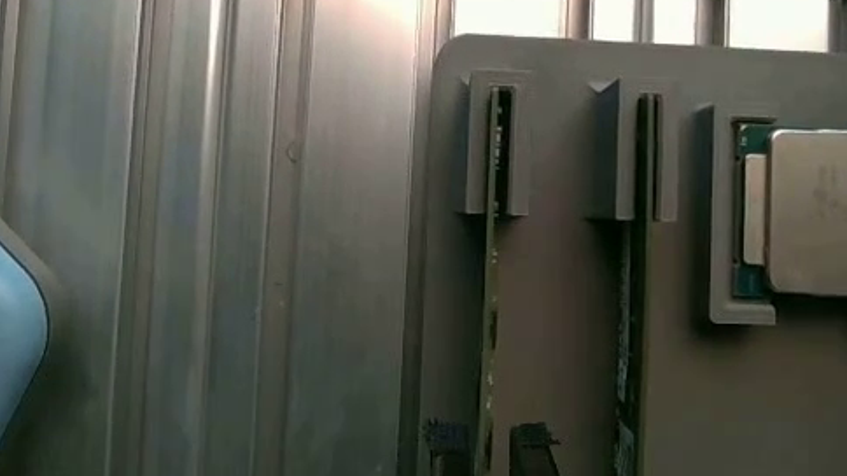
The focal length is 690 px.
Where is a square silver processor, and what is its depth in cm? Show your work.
Pixel: (837, 221)
Edge pixels: (839, 132), (839, 296)
Size in pixels = 296 − 132 = 164 px
Actual size ≈ 4.2 cm
Depth = focal length × actual size ÷ size in pixels = 690 × 4.2 ÷ 164 = 17.7 cm
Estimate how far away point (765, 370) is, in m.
0.19
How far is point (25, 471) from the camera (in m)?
0.19
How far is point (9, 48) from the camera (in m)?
0.20
